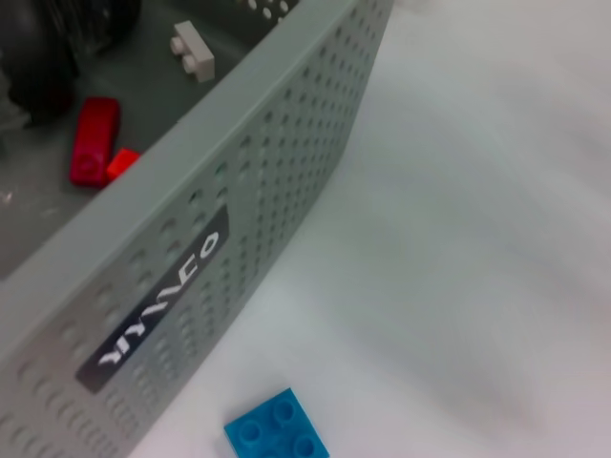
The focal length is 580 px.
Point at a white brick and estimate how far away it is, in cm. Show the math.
Location: (193, 52)
Endpoints: (173, 25), (210, 79)
Span in pixels = sqrt((210 - 173)**2 + (79 - 25)**2) = 65 px
Real span ~ 3.5 cm
Depth = focal length * real span / span in pixels = 580 * 3.5 / 65 = 31.2 cm
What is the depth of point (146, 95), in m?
0.314
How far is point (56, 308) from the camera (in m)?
0.094
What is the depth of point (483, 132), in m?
0.332
